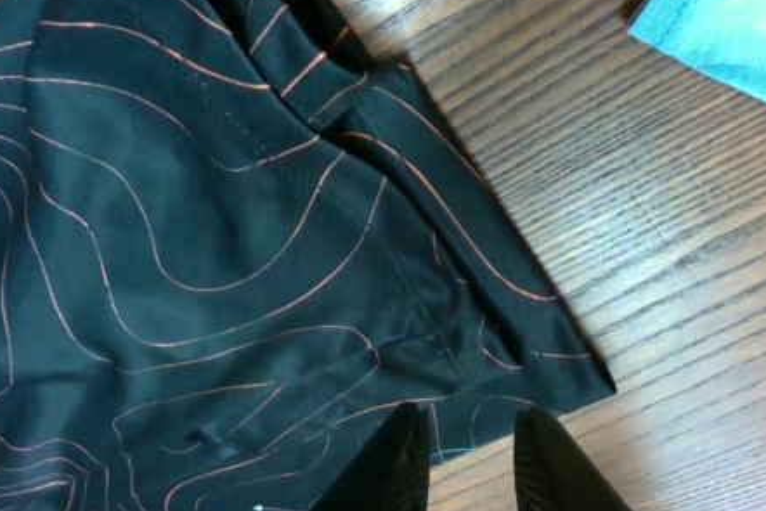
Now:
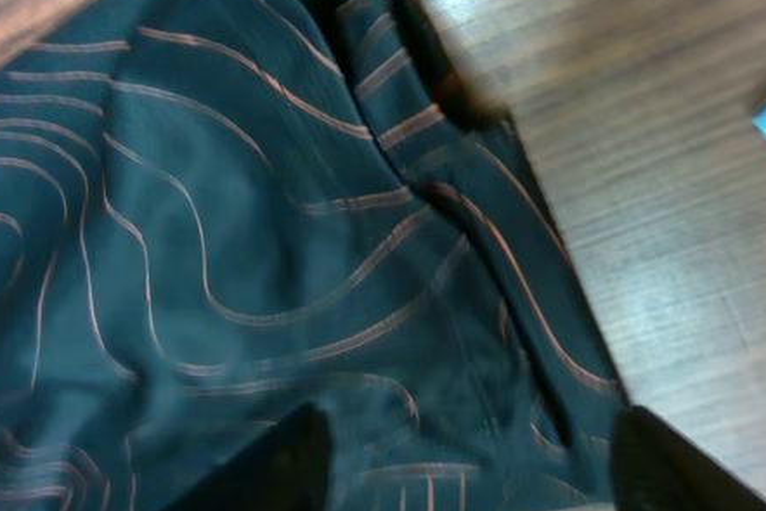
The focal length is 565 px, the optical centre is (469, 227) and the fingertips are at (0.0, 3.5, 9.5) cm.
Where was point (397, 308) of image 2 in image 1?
[343, 257]
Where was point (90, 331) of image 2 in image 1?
[58, 323]
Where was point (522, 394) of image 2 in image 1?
[467, 319]
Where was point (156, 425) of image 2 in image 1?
[139, 405]
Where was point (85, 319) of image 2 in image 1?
[50, 312]
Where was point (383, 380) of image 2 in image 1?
[340, 328]
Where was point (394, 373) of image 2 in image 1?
[348, 319]
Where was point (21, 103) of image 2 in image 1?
out of view
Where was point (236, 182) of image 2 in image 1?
[164, 157]
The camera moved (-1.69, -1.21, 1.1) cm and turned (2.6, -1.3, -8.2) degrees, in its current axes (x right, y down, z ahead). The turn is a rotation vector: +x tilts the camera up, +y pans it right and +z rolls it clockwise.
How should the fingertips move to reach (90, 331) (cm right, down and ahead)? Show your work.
In image 1: (58, 323)
Lens distortion: small
Corrected for the turn = (58, 323) rotated by (-2.6, 1.3, 8.2) degrees = (64, 289)
Disparity in y = 289 − 331 = -42 px
Pixels from centre = 289 − 227 = 62 px
Depth = (focal length × move down − pixels from centre × move ahead) / disparity = (565 × (-1.21) − 62 × 1.1) / (-42) = (-683.65 − 68.2) / (-42) = -751.85 / (-42) = 17.9 cm
Right of the camera ≈ -12.2 cm
Down from the camera ≈ 3.3 cm
Offset = (right, down, depth) − fingertips = (-12.2, 3.3, 17.9) − (0.0, 3.5, 9.5) = (-12.2, -0.2, 8.4) cm
If I closed now, would that point be between the fingertips? no
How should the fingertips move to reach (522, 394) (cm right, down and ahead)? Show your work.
In image 1: (467, 319)
Lens distortion: small
Corrected for the turn = (467, 319) rotated by (-2.6, 1.3, 8.2) degrees = (465, 345)
Disparity in x = 465 − 522 = -57 px
Pixels from centre = 465 − 469 = -4 px
Depth = (focal length × move right − pixels from centre × move ahead) / disparity = (565 × (-1.69) − (-4) × 1.1) / (-57) = (-954.85 − (-4.4)) / (-57) = -950.45 / (-57) = 16.7 cm
Right of the camera = (x − centre x) × depth / focal length = (522 − 469) × 16.7 / 565 = 1.6 cm
Down from the camera = (y − centre y) × depth / focal length = (394 − 227) × 16.7 / 565 = 4.9 cm
Offset = (right, down, depth) − fingertips = (1.6, 4.9, 16.7) − (0.0, 3.5, 9.5) = (1.6, 1.4, 7.2) cm
If I closed now, would that point be between the fingertips? no
